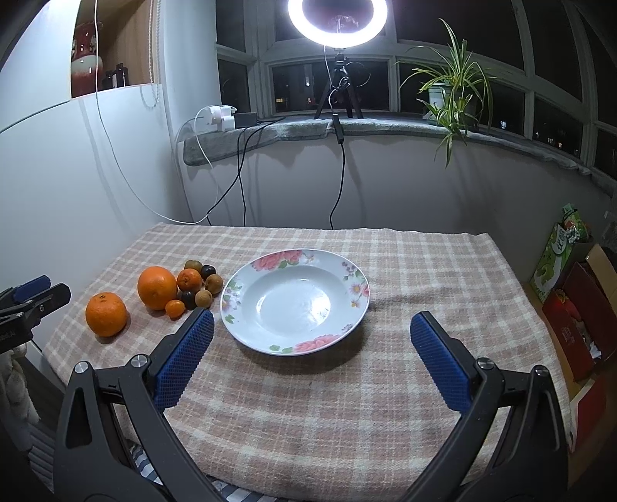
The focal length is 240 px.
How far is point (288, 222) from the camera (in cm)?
64.9
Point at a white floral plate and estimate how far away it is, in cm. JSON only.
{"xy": [292, 302], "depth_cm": 29.5}
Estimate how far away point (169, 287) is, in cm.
28.7
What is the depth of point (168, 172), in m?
0.589
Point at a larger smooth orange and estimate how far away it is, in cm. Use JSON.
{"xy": [157, 288], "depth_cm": 27.2}
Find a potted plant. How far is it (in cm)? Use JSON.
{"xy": [459, 80], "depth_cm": 35.0}
